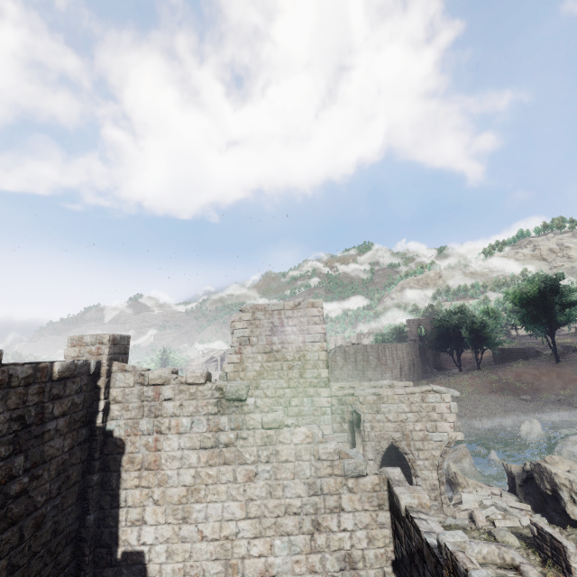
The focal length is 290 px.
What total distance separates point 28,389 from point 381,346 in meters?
38.0

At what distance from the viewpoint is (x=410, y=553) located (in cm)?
715

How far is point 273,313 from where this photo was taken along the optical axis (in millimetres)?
14570

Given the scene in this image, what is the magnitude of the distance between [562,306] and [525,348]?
1249 cm

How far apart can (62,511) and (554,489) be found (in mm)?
16406

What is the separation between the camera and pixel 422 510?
24.0ft

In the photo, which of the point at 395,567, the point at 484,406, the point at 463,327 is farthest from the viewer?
the point at 463,327

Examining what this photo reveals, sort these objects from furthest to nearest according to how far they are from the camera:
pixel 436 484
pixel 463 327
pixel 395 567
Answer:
pixel 463 327
pixel 436 484
pixel 395 567

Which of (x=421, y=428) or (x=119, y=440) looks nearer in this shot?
(x=119, y=440)

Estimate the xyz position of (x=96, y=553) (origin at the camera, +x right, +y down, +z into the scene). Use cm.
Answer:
(-539, 741, 808)

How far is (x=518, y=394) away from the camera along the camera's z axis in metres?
36.0

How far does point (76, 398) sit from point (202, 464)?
4043 mm

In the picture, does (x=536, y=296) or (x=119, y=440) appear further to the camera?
(x=536, y=296)

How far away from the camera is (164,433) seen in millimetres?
8820

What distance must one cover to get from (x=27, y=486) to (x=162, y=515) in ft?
11.7

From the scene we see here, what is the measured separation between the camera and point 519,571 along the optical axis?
4.64m

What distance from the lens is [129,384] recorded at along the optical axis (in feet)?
30.0

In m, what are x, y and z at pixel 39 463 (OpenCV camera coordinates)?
(-5.87, 4.13, 6.79)

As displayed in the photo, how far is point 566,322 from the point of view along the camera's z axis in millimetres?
36125

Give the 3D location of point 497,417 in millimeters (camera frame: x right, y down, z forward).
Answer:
(22822, 14147, 31547)

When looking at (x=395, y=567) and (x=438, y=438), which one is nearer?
(x=395, y=567)

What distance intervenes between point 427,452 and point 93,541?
1311cm

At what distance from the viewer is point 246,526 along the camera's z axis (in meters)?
8.29
